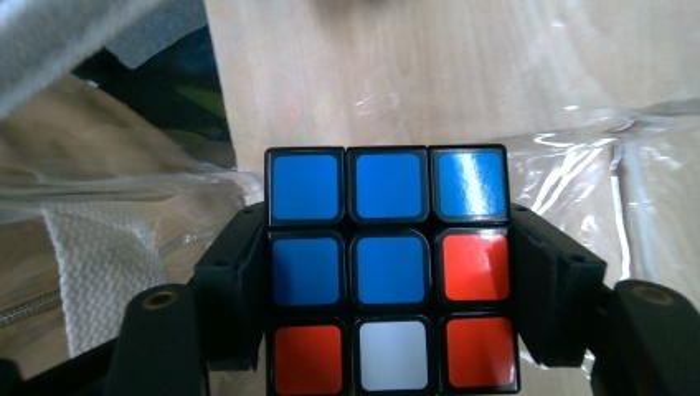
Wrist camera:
distant one of the spot at pixel (60,122), the puzzle cube seen at (385,268): The spot at pixel (60,122).
distant one of the spot at pixel (388,355), the spot at pixel (530,17): The spot at pixel (530,17).
distant one of the spot at pixel (560,28), the spot at pixel (375,271): The spot at pixel (560,28).
distant one of the spot at pixel (575,335), the spot at pixel (464,32): The spot at pixel (464,32).
real distance the puzzle cube seen at (385,268) to the spot at pixel (388,355): 2.0 cm.
the spot at pixel (464,32) to the spot at pixel (375,271) dist: 20.3 cm.
